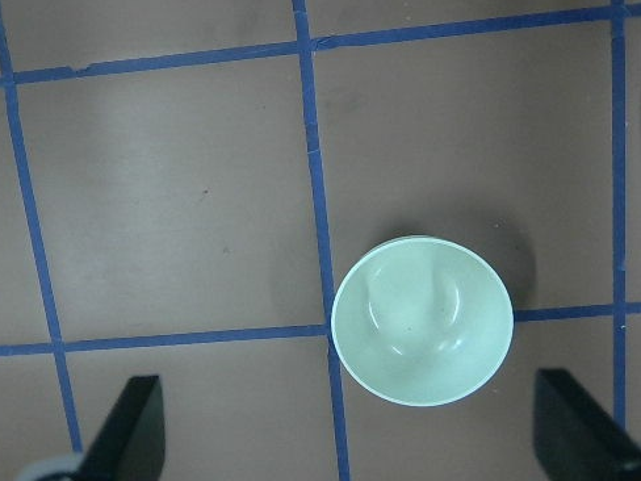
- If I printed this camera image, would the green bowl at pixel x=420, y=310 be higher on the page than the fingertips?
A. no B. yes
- B
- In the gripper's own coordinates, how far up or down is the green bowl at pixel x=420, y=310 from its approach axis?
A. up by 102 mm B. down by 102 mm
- B
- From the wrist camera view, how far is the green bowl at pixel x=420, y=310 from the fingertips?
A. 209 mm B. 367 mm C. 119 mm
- B
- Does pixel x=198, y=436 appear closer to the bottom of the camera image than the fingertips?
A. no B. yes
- B
